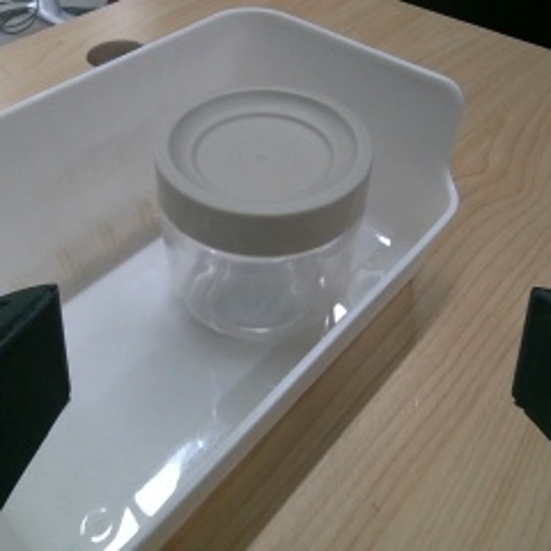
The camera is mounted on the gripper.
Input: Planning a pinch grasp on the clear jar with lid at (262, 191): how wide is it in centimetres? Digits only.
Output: 7.0
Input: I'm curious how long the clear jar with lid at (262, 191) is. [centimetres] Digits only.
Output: 10.4
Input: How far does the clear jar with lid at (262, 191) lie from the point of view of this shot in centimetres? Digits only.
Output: 17.2
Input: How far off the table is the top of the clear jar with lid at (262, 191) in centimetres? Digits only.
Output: 9.3
